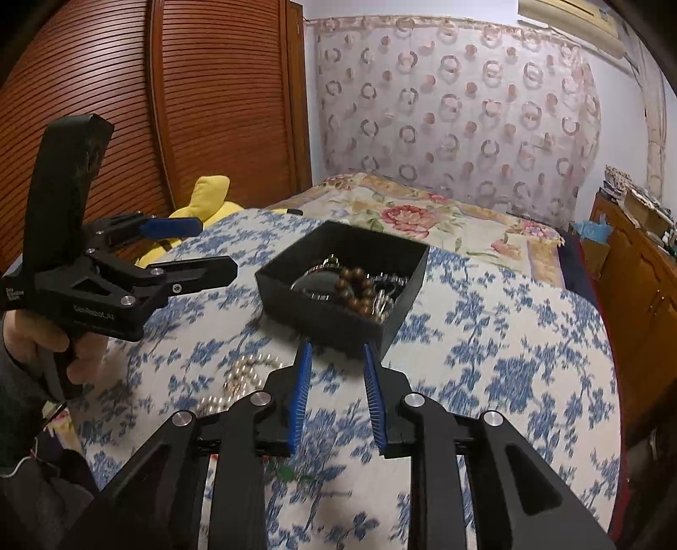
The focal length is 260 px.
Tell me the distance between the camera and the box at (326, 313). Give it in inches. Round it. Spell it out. eight inches
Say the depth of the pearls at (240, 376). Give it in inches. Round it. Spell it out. eight inches
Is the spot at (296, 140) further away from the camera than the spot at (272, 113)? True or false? true
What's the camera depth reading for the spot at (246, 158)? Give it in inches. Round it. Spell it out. forty inches
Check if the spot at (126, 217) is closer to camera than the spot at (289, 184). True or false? true
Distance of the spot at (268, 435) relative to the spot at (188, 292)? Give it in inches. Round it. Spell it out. four inches
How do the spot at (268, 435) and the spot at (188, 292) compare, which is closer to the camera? the spot at (268, 435)
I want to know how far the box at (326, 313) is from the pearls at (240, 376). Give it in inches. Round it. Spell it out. four inches
